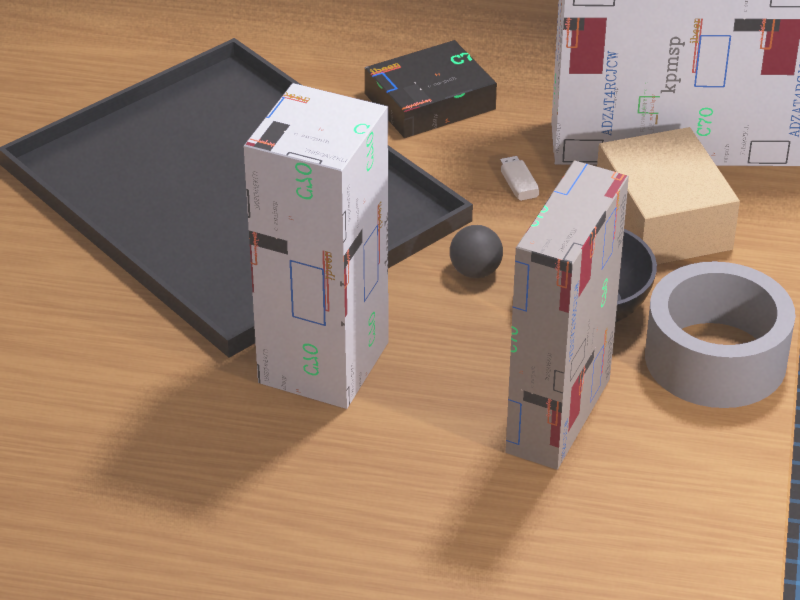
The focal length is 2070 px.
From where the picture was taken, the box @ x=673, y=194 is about 5.1 ft away.
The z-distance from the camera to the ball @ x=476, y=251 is 5.0 ft.
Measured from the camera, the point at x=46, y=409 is 4.7 ft away.
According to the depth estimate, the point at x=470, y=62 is 5.6 ft from the camera.
